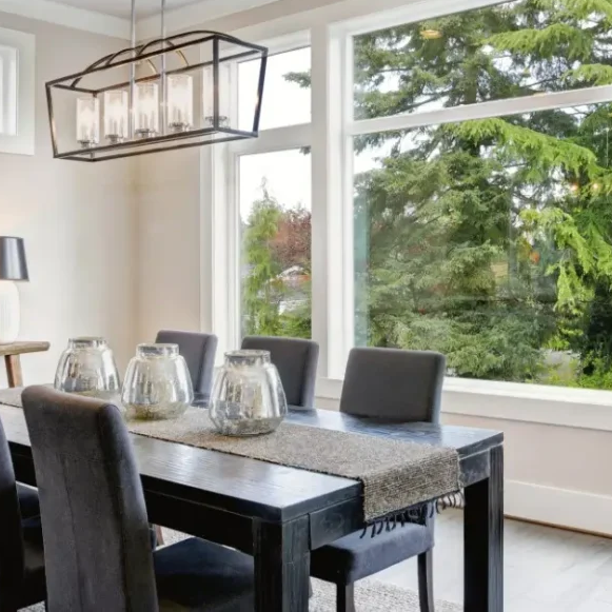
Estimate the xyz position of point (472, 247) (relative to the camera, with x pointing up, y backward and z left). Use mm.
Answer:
(312, -4343, -878)

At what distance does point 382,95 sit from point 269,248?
1.23 m

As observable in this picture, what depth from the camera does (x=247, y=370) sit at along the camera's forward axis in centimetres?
246

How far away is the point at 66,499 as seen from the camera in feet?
6.42

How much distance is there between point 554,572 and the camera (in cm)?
338

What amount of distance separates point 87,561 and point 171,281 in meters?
3.87

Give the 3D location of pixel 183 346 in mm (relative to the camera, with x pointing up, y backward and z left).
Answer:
(-181, -3876, 558)

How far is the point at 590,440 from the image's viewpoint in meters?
3.83

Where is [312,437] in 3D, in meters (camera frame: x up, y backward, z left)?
(-0.38, -2.47, -0.02)

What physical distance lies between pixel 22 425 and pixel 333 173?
102 inches

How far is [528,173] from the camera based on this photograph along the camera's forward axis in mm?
4098

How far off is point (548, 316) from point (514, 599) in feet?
4.81

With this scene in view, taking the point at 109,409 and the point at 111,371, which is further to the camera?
the point at 111,371

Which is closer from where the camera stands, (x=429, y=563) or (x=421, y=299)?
(x=429, y=563)

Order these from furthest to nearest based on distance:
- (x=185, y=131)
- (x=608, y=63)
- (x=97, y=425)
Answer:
1. (x=608, y=63)
2. (x=185, y=131)
3. (x=97, y=425)

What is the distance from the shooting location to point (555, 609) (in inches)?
119

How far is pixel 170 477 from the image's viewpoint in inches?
80.8

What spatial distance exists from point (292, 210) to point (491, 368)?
5.32ft

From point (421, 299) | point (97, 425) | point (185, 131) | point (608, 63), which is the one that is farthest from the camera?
point (421, 299)

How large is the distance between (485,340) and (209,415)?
2077mm

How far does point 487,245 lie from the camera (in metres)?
4.28

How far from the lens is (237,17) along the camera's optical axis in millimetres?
5265
